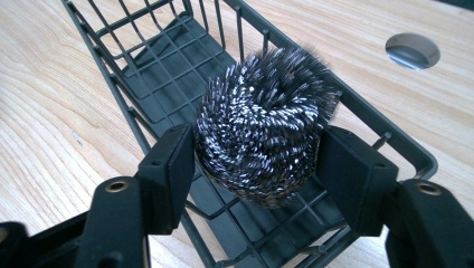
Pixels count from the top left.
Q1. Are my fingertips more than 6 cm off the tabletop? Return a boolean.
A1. true

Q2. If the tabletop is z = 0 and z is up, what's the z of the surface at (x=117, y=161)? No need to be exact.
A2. 0 cm

